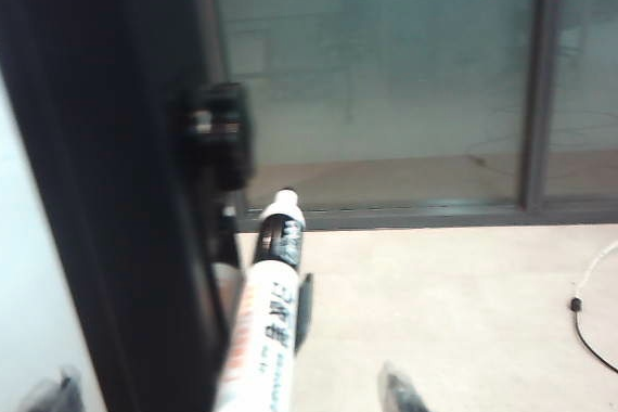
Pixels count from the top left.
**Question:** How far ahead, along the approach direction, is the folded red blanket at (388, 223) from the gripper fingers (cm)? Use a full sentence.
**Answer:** I'd need a view that shows the folded red blanket, and this one doesn't.

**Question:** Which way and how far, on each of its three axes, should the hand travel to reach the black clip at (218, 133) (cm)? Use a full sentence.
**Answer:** Relative to the gripper's fingertips, the black clip at (218, 133) is positioned 0.2 cm left, 4.3 cm up and 2.1 cm forward.

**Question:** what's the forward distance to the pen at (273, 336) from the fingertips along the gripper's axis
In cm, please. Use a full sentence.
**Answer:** In the gripper's forward direction, the gap from the tips to the pen at (273, 336) measures 1.3 cm.

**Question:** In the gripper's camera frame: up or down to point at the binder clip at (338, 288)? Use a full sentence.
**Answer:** I don't see the binder clip anywhere in the frame.

